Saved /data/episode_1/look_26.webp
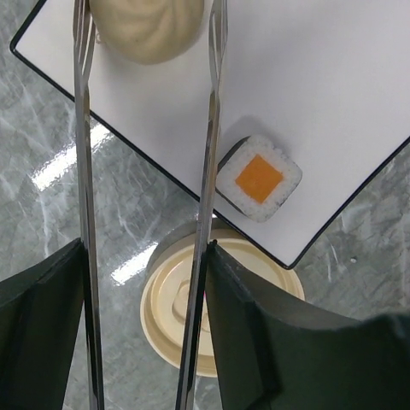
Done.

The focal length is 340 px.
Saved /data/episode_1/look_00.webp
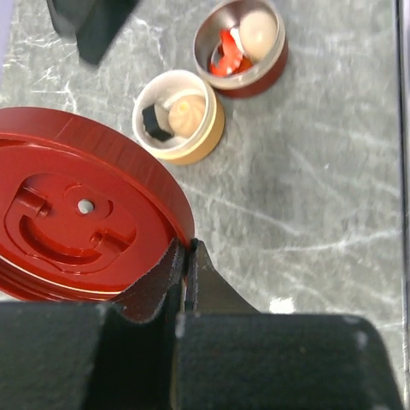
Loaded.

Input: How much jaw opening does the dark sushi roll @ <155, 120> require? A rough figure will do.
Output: Roughly 3 cm
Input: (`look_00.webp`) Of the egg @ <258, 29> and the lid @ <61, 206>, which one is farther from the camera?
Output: The egg
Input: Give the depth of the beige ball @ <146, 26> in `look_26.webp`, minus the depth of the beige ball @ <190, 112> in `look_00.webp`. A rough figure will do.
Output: -26 cm
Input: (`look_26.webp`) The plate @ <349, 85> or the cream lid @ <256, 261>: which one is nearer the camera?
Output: The plate
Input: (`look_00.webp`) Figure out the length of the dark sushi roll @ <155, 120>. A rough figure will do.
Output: Roughly 5 cm
